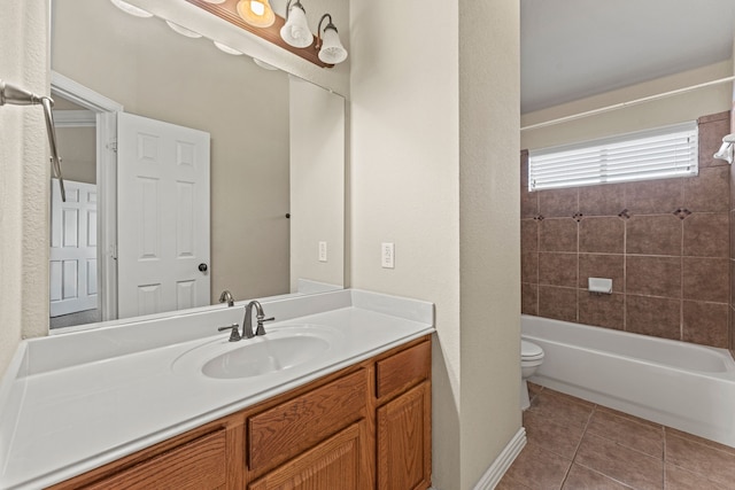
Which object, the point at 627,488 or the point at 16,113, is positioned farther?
the point at 627,488

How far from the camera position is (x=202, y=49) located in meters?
1.26

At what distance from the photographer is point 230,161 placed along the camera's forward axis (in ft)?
4.50

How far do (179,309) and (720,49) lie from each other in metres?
3.60

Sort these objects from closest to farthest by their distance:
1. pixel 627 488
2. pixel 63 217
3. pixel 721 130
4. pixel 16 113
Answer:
pixel 16 113 < pixel 63 217 < pixel 627 488 < pixel 721 130

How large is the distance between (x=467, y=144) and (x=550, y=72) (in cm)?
182

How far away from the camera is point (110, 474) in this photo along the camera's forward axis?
580 mm

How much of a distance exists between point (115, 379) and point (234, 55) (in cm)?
125

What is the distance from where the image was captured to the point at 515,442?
174 centimetres

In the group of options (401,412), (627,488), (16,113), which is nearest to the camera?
(16,113)

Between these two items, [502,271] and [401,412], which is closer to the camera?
[401,412]

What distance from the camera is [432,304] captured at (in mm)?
1401

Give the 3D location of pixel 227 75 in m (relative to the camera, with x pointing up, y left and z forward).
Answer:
(0.71, 0.58, 1.35)

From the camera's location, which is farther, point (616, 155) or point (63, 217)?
point (616, 155)

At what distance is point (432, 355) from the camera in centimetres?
142

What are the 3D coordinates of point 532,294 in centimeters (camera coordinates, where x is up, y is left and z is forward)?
(-49, -165, 324)

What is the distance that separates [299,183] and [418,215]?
64 cm

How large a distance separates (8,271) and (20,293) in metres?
0.18

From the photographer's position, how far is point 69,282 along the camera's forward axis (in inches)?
39.4

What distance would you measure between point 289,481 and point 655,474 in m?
1.85

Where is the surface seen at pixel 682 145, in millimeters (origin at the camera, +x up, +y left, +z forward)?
(759, -2395, 2457)

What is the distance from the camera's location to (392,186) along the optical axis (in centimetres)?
155

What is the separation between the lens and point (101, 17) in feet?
3.40
